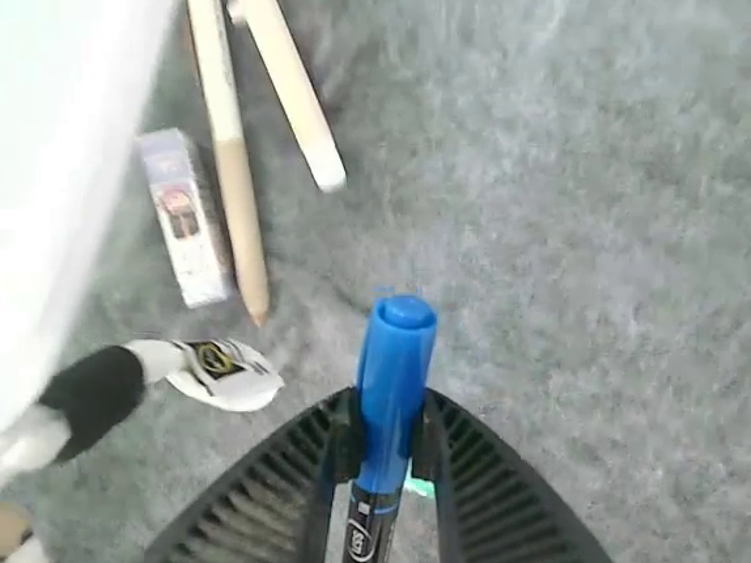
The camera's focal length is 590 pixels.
the small eraser seen at <183, 216> est. width	20 mm
the pale stick seen at <295, 89> depth (from camera)	210 mm
the small eraser seen at <183, 216> length estimate	64 mm
3D distance between the pouch seen at <64, 156> and the blue cap seen at <391, 359>	181 mm
3D dist the wooden pencil seen at <230, 182> to the pale stick seen at <295, 89>	40 mm
